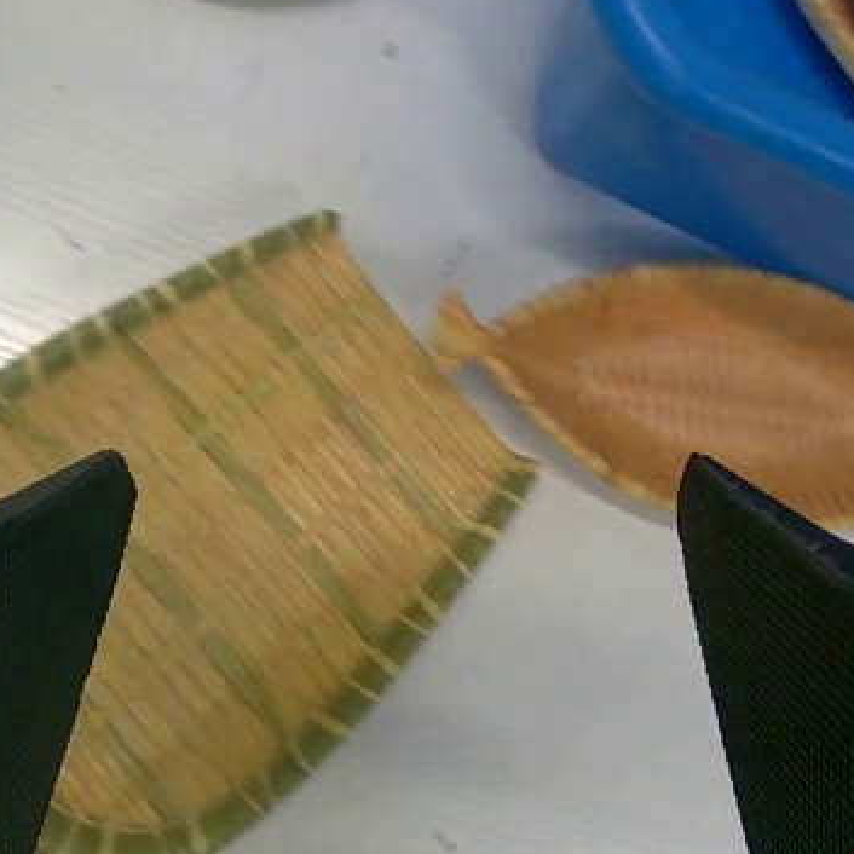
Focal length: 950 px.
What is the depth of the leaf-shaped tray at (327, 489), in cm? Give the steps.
Physical size: about 16.4 cm
Edge pixels: (49, 341), (345, 736)
Size in pixels = sqrt((345 - 49)^2 + (736 - 341)^2) = 494 px
Distance = focal length * physical size / size in pixels = 950 * 16.4 / 494 = 31.5 cm
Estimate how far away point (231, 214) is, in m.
0.36
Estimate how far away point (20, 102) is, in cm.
34.7
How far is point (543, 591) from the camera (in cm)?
37.9
